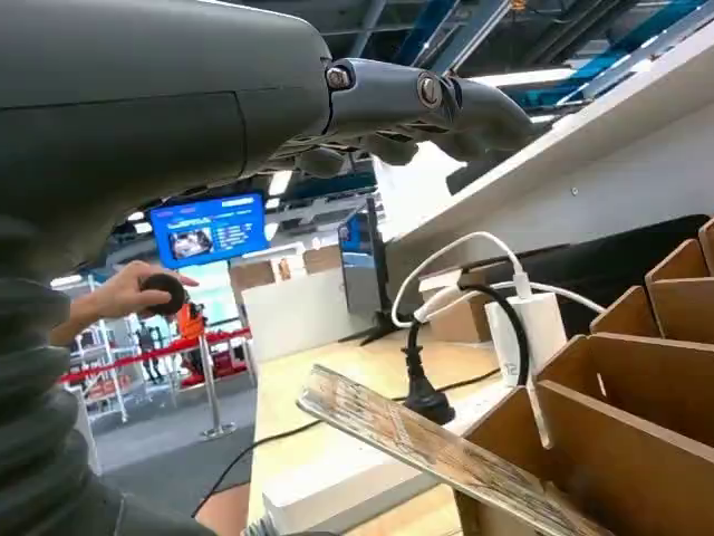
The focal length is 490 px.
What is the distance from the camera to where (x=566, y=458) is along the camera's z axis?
0.458 feet

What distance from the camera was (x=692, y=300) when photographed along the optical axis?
136 millimetres

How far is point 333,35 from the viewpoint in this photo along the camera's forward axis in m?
3.738

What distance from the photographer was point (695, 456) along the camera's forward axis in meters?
0.081

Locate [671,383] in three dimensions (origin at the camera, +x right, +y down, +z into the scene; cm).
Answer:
(8.1, 3.0, 11.8)

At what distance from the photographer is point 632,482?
4.16 inches

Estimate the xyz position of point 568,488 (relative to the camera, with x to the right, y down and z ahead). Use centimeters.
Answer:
(6.5, 6.8, 14.4)

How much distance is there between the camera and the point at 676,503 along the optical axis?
0.302 ft

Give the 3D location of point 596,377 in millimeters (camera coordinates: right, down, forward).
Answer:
(79, 36, 154)

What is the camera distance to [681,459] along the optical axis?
0.279 ft

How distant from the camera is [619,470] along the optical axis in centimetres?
11.0

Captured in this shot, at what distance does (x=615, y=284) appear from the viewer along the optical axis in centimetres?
53.4
